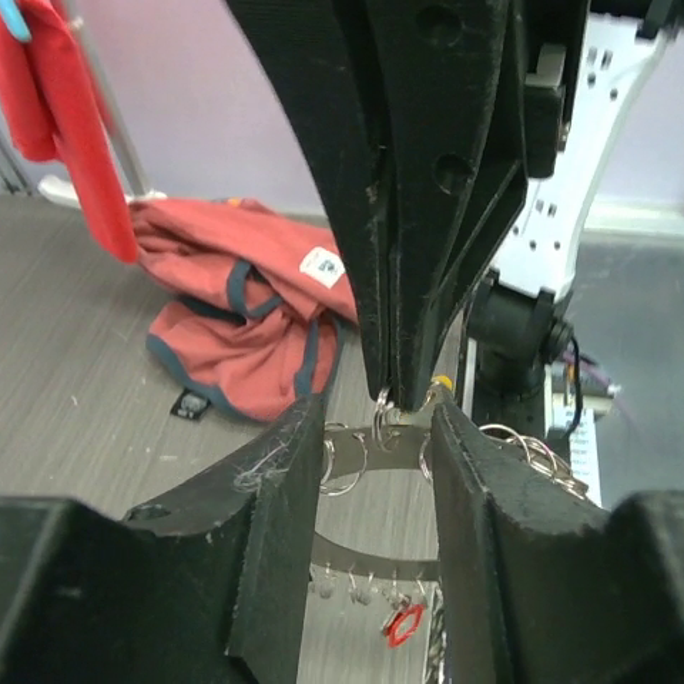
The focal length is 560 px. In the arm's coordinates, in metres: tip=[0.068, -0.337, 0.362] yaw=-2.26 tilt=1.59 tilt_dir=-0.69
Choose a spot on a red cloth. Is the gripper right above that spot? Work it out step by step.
Red cloth: at (39, 77)
Going straight down, the gripper lands at: (380, 458)
Offset right in the picture ~ -0.260 m
Offset up in the picture ~ 0.335 m
Picture right, in the arm's axes = (cos(yaw), sin(yaw)) = (cos(-2.26), sin(-2.26)) = (-0.636, -0.772)
Picture up, in the arm's axes = (-sin(yaw), cos(yaw)) = (0.772, -0.636)
Move = offset right * picture right + offset up * picture up = -0.260 * (-0.636, -0.772) + 0.335 * (0.772, -0.636) = (0.424, -0.012) m
Goal = tip + move = (0.068, -0.337) + (0.424, -0.012) = (0.492, -0.349) m
Length of the move = sqrt(0.424**2 + (-0.012)**2) = 0.424 m
Lined up (within 0.02 m)? 0.424 >= 0.02, so no
